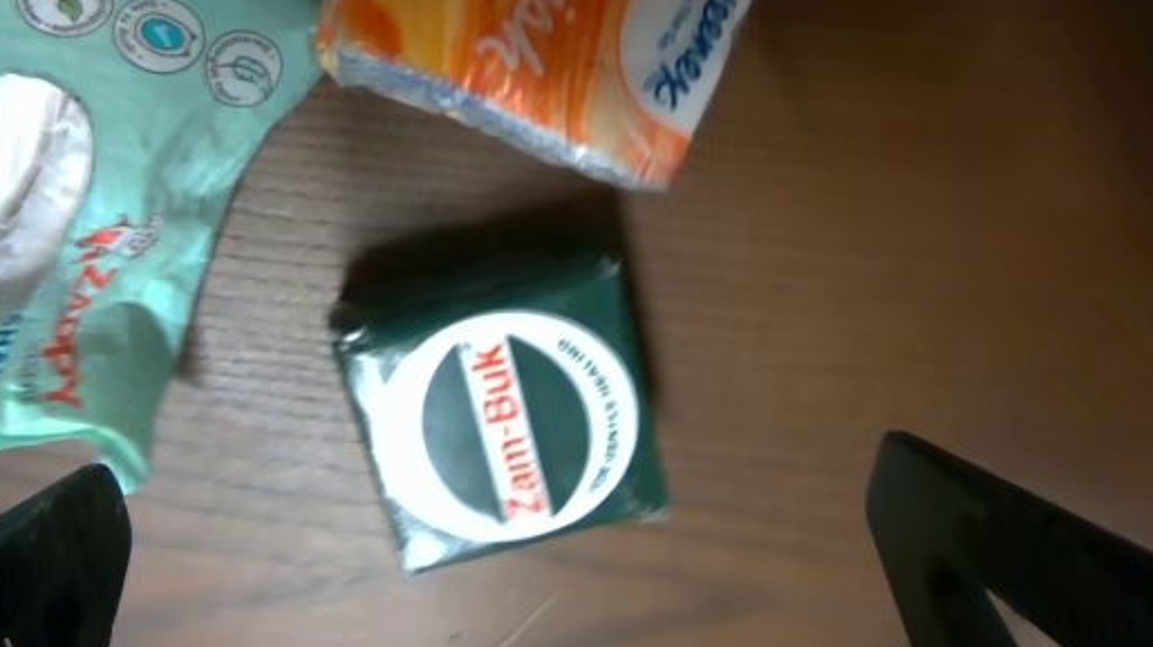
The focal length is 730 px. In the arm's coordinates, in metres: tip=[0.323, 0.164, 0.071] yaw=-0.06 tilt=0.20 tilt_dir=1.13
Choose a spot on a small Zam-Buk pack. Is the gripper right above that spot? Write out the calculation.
Small Zam-Buk pack: pixel (498, 399)
Spot straight below the gripper: (459, 353)
Gap right in the image ≈ 0.008 m
Gap up in the image ≈ -0.011 m
Image right, in the arm's axes = (cos(yaw), sin(yaw)) = (cos(-0.06), sin(-0.06)) = (0.998, -0.060)
Image up, in the arm's axes = (-sin(yaw), cos(yaw)) = (0.060, 0.998)
Move = gap right × image right + gap up × image up = 0.008 × (0.998, -0.060) + (-0.011) × (0.060, 0.998) = (0.007, -0.011) m
Goal = tip + move = (0.323, 0.164) + (0.007, -0.011) = (0.330, 0.153) m
Distance to move = √(0.007² + (-0.011)²) = 0.013 m
Lined up (within 0.02 m)? 0.013 < 0.02, so yes
